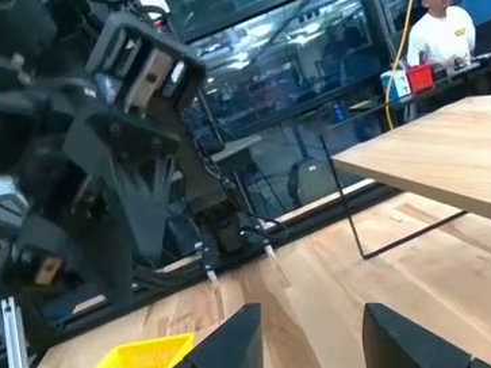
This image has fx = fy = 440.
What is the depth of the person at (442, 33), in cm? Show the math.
True size ≈ 34.9 cm
Opposite edges: (411, 31), (475, 36)
Size in pixels = √((475 − 411)² + (36 − 31)²) = 64 px
Distance = focal length × true size / size in pixels = 440 × 34.9 / 64 = 239.9 cm
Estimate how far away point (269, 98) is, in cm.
345.9
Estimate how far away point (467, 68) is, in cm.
235.3
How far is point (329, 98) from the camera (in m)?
3.430
